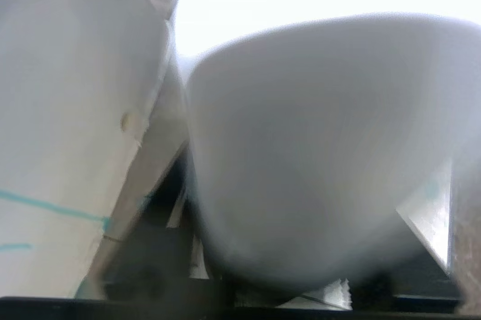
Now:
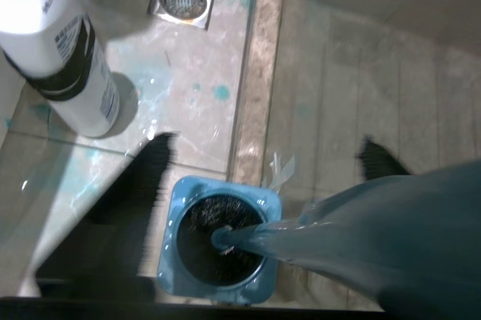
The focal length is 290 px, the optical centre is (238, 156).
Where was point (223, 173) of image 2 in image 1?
out of view
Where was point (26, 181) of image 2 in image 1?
out of view
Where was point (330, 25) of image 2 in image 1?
out of view
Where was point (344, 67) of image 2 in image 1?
out of view
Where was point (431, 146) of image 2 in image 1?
out of view
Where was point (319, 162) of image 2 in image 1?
out of view
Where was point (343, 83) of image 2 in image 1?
out of view
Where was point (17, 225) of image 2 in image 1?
out of view
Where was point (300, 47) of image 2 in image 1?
out of view
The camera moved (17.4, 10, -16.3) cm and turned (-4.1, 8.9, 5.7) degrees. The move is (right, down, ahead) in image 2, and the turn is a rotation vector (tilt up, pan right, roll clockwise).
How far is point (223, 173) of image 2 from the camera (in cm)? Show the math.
Match in image 1: out of view, so can't triangulate
Estimated depth: about 44.9 cm
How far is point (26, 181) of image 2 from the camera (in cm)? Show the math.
Match in image 1: out of view, so can't triangulate
Estimated depth: about 38.7 cm
